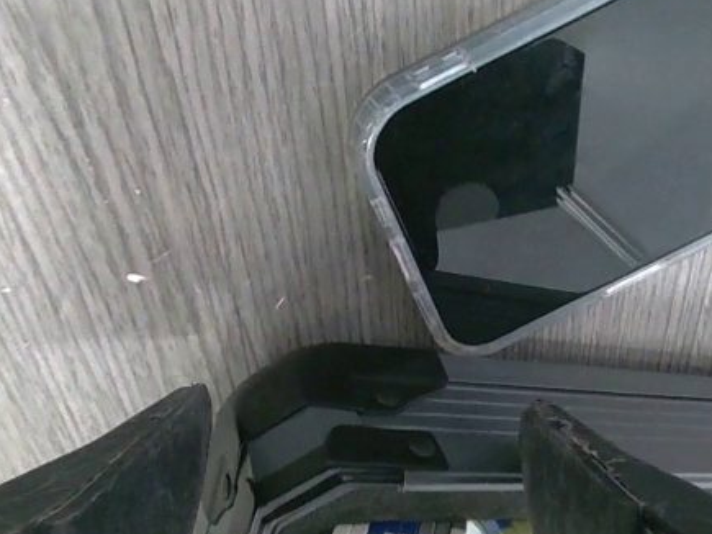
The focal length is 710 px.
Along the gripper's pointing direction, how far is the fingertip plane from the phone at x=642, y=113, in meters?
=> 0.053 meters ahead.
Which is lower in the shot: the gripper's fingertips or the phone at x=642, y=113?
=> The gripper's fingertips are lower in the shot.
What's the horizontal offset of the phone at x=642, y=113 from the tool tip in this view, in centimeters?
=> Looks like 6.2 centimeters to the right.
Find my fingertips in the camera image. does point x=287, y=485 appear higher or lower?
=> In the camera image, point x=287, y=485 appears lower than the fingertips.
